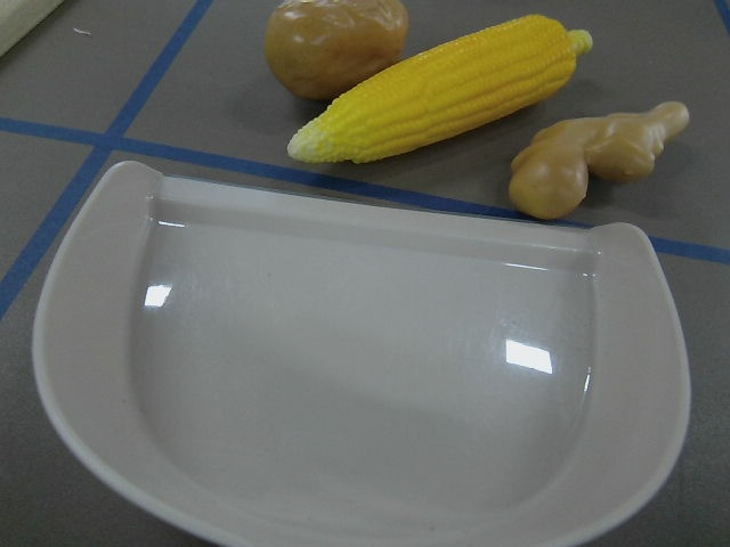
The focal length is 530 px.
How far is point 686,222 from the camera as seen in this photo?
0.286 m

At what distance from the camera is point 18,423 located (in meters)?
0.198

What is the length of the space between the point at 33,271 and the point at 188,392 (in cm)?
9.5

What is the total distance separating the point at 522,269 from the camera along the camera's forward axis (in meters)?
0.255

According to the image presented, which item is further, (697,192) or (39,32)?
(39,32)

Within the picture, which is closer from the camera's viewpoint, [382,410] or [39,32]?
[382,410]

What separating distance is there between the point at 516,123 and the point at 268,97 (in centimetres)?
15.1

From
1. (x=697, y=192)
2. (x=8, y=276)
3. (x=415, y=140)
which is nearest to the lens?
(x=8, y=276)

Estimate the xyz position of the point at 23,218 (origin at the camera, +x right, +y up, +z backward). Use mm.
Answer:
(-163, 28, -252)

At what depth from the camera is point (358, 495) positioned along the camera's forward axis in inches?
7.53

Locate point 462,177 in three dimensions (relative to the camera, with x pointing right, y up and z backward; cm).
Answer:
(5.3, 5.5, -29.3)

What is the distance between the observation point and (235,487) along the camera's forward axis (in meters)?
0.190

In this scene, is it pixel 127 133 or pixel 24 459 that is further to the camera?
pixel 127 133

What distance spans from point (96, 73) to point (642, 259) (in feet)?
1.046

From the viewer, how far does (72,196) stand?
26.2 cm

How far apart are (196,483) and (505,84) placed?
24.4cm

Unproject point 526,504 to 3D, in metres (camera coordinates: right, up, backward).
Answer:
(0.059, -0.083, -0.194)

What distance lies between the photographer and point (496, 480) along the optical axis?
0.199 m

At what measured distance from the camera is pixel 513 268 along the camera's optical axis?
255 millimetres

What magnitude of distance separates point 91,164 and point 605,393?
26.9 centimetres

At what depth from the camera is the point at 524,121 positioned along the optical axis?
0.325m

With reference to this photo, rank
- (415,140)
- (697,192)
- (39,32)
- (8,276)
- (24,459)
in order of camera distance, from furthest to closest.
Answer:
(39,32), (697,192), (415,140), (8,276), (24,459)
